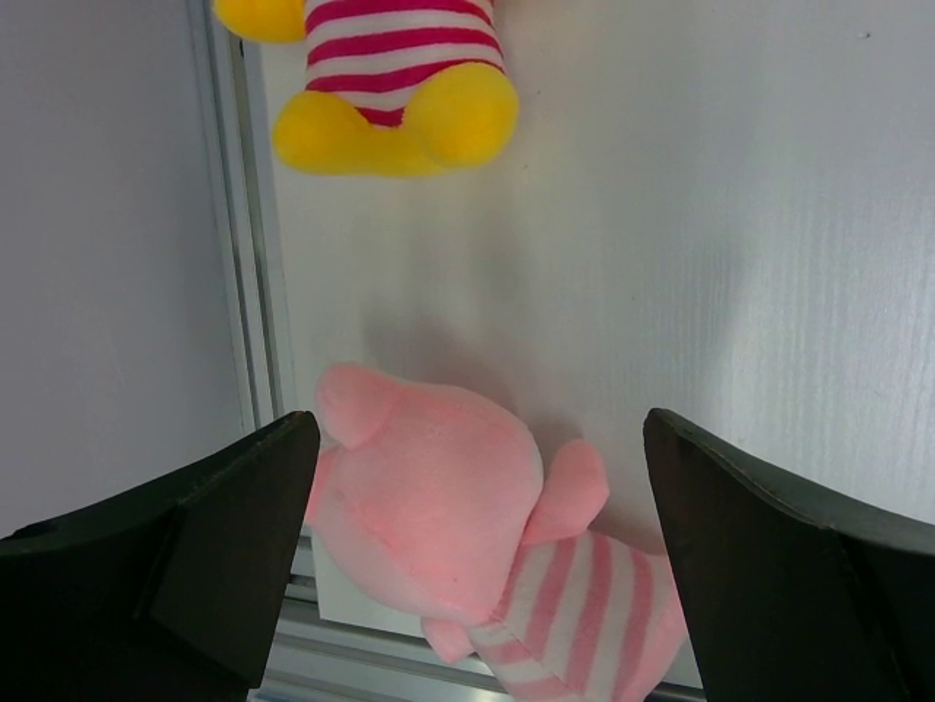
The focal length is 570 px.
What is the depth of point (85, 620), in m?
0.06
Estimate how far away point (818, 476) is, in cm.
25.1
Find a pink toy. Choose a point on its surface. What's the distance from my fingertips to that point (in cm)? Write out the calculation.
Where the fingertips would meet: at (478, 425), depth: about 14.9 cm
Pink toy: at (433, 511), depth: about 21.9 cm
Forward = object depth - fingertip depth = 21.9 - 14.9 = 7.0 cm
Right of the fingertips: about -1.7 cm
Down from the fingertips: about 4.2 cm
Straight-line distance = sqrt(forward^2 + right^2 + down^2) = sqrt(7.0^2 + (-1.7)^2 + 4.2^2) = 8.3 cm
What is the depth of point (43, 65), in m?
0.26
